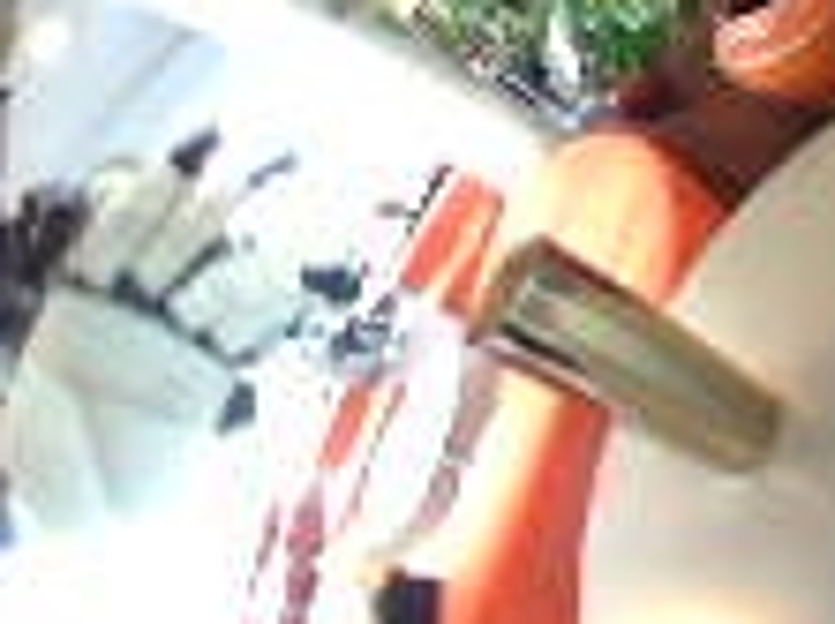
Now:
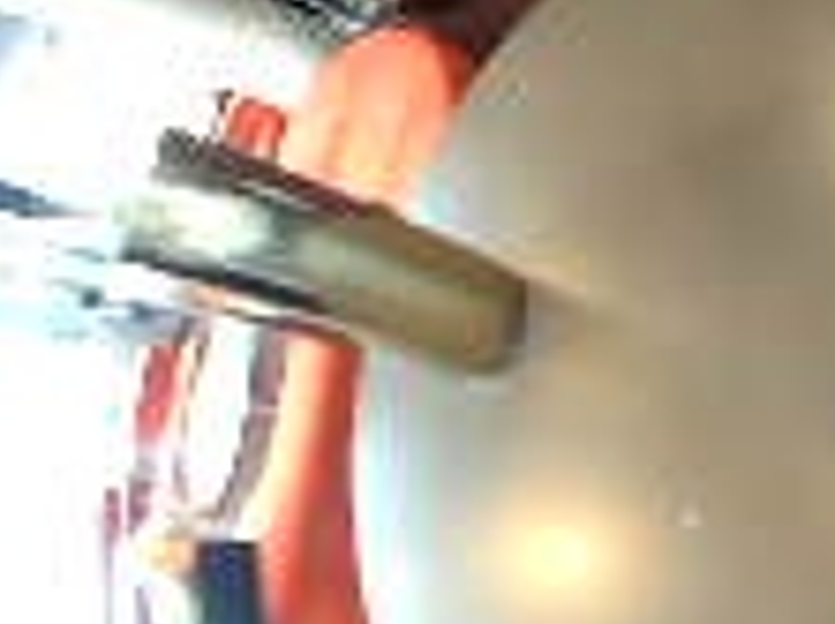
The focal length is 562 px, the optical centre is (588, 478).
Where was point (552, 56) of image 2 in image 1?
[808, 205]
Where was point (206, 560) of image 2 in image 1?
[396, 586]
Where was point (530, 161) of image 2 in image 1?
[786, 297]
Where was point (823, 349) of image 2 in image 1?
out of view
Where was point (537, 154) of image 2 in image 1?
[793, 291]
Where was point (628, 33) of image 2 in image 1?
out of view
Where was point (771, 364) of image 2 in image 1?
out of view
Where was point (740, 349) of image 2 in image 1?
out of view
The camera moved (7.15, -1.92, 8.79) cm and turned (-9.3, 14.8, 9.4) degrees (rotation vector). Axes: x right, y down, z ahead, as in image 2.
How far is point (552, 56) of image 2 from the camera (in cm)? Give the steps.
In image 1: (808, 205)
Lens distortion: too large to triangulate
Depth ≈ 44.4 cm
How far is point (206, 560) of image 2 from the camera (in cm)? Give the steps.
In image 1: (396, 586)
Lens distortion: too large to triangulate
Depth ≈ 98.8 cm
